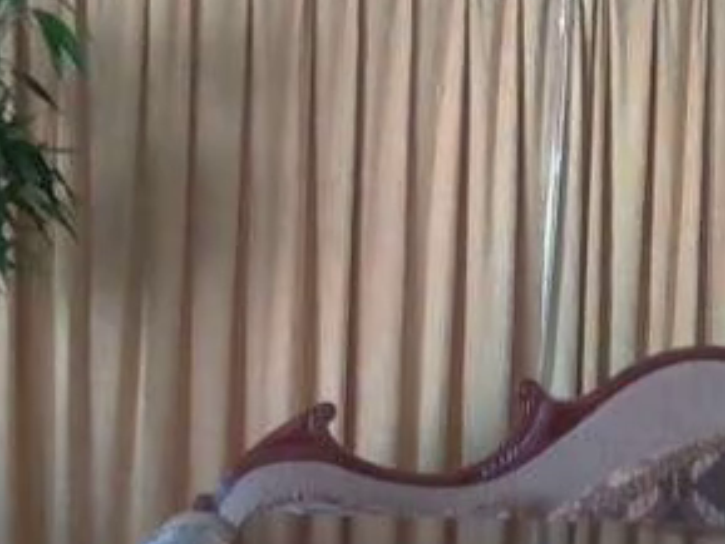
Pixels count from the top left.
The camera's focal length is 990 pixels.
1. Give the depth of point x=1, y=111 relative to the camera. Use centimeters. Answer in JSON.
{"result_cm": 264.4}
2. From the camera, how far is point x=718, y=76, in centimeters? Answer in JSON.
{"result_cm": 333.8}
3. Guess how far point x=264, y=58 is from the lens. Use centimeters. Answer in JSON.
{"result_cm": 326.4}
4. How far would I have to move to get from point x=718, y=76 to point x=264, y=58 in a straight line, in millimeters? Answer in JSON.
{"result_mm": 1491}
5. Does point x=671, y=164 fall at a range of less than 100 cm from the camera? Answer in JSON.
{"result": false}
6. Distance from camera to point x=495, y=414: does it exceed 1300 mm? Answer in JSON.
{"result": true}
